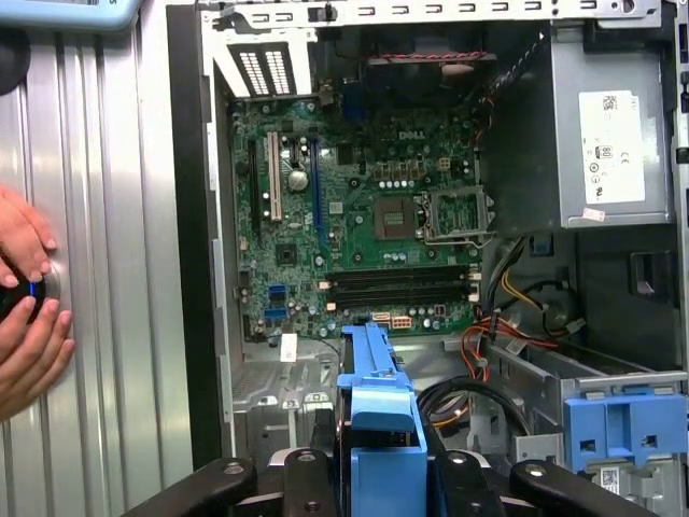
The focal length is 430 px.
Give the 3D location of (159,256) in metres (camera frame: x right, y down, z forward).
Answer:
(-0.193, -0.008, 0.443)

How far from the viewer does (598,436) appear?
11.18 inches

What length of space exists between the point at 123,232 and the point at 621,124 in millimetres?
453

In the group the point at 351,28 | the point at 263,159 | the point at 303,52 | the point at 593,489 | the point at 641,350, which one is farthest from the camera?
the point at 263,159

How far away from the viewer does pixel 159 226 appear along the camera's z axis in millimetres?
442

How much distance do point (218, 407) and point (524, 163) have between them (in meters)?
0.294

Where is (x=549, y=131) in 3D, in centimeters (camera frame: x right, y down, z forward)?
(14.7, -9.5, 30.3)

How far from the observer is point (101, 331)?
17.33 inches

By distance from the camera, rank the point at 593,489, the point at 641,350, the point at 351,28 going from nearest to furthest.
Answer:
the point at 593,489 < the point at 351,28 < the point at 641,350

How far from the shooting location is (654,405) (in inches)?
11.23

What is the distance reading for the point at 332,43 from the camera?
1.052 feet

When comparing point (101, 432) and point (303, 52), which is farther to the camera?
point (101, 432)

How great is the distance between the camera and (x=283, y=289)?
42.3cm

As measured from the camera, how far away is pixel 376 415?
0.117 m

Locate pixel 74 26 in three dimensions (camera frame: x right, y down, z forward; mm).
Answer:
(-261, -230, 407)

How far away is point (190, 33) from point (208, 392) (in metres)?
0.230

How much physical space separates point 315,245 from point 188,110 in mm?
192

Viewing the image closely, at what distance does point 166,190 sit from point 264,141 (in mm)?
116

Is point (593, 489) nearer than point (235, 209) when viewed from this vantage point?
Yes

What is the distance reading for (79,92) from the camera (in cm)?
43.8

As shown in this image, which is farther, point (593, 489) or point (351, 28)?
point (351, 28)

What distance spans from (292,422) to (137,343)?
0.771 ft

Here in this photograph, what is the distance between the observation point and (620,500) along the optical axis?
3.69 inches
